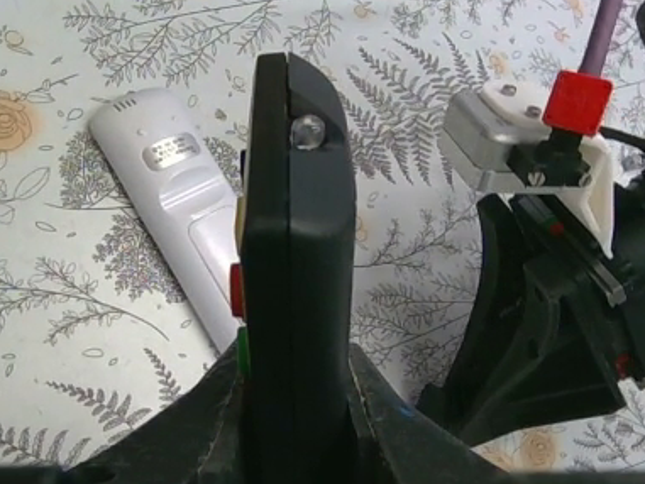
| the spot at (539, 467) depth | 38 centimetres |
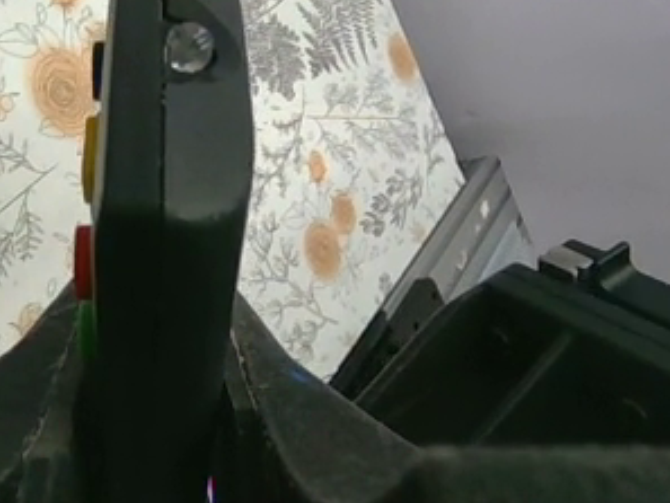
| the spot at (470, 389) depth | 19 centimetres |
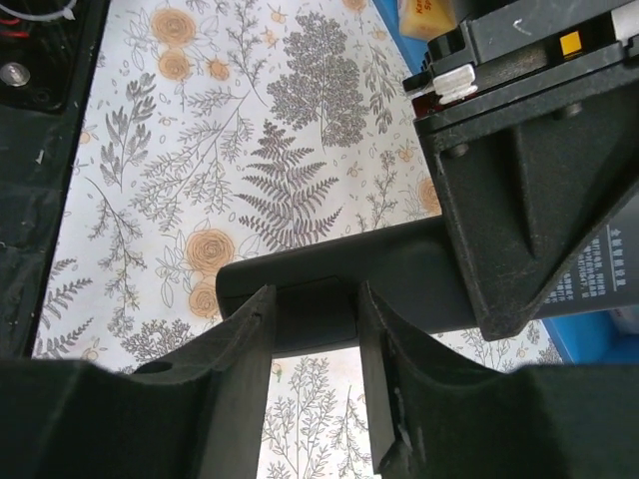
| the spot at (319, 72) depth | 40 centimetres |
